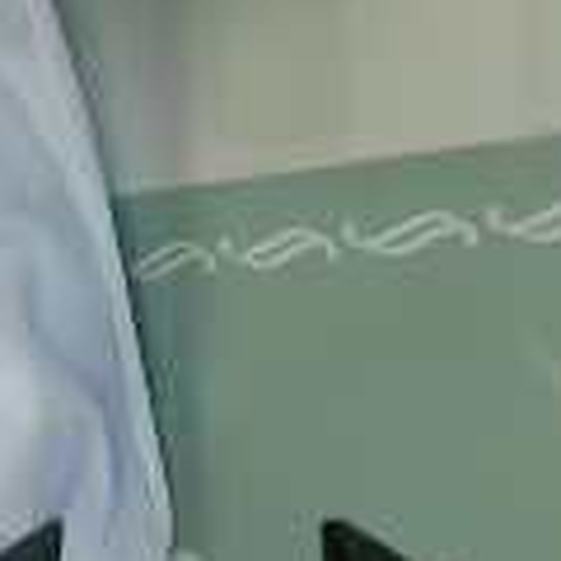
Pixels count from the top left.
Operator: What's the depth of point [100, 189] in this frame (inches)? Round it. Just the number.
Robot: 12
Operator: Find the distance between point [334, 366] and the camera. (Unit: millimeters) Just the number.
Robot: 274
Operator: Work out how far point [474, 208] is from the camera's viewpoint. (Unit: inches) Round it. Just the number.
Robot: 10
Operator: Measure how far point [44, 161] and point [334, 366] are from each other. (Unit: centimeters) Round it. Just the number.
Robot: 10
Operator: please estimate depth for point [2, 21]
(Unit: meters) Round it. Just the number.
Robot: 0.30
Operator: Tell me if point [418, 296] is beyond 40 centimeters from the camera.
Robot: no
